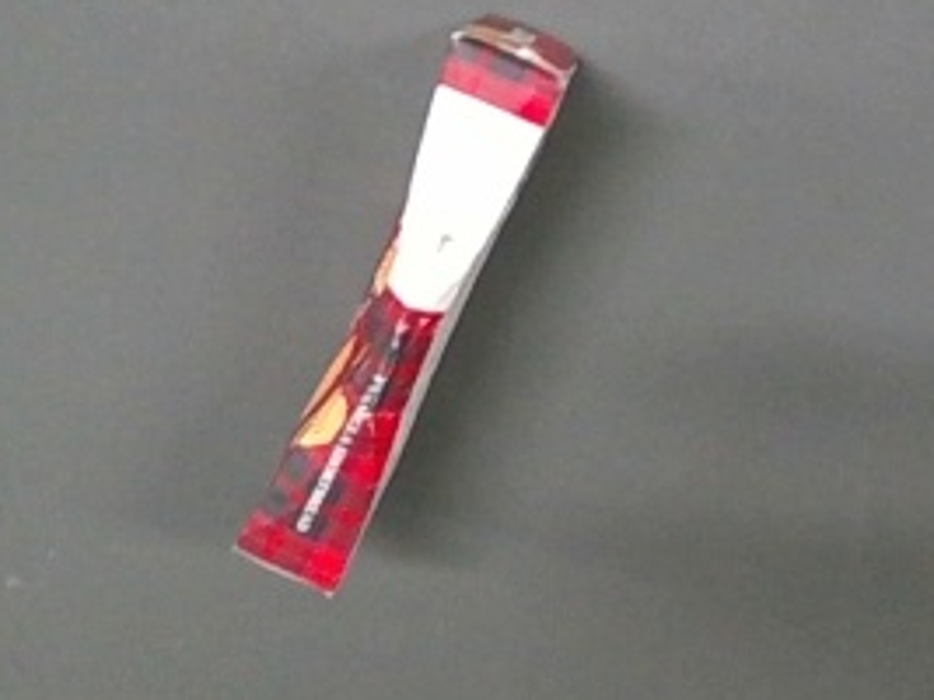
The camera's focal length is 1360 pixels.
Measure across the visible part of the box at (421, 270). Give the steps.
True size ~ 23.1 cm
Edges: (291, 578), (526, 24)
Size in the image = sqrt((526 - 291)**2 + (578 - 24)**2) = 602 px
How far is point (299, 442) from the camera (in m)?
0.493
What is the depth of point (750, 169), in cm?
55.5
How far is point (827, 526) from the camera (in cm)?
59.2
